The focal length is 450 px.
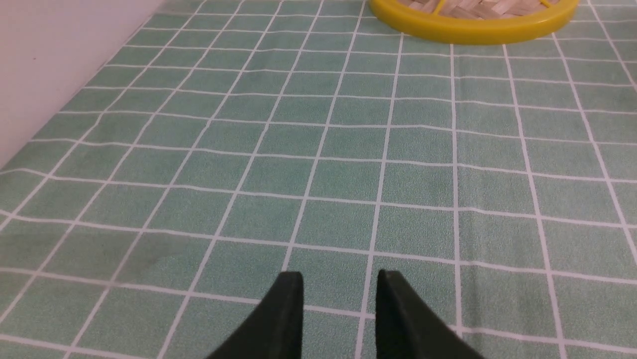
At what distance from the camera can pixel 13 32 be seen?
385mm

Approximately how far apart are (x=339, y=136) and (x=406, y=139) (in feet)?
0.177

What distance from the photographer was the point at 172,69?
18.22 inches

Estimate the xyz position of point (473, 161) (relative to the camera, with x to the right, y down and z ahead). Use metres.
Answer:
(0.112, -0.017, 0.334)

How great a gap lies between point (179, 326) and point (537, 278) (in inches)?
8.00

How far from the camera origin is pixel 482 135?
35.5 centimetres

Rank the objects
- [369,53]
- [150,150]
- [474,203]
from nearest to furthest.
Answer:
[474,203]
[150,150]
[369,53]

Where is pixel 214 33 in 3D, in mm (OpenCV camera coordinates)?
(-124, -174, 520)

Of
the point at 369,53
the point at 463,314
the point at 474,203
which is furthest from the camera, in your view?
the point at 369,53

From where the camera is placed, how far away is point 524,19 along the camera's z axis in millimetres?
453

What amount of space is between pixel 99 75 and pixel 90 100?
0.170 ft

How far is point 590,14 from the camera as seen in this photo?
502mm

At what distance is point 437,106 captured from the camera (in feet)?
1.276

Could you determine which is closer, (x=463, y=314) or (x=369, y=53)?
(x=463, y=314)

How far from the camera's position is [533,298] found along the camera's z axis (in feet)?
0.815

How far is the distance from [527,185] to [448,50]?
0.200 m

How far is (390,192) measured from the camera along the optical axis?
31.5 centimetres

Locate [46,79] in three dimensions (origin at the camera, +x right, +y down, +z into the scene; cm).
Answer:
(-25.7, -9.8, 42.0)

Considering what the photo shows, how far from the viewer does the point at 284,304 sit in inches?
3.77

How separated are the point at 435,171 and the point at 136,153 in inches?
9.31

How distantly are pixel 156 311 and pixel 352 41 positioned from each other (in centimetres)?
34.6

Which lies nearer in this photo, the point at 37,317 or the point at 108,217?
the point at 37,317

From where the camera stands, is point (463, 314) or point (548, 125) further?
point (548, 125)
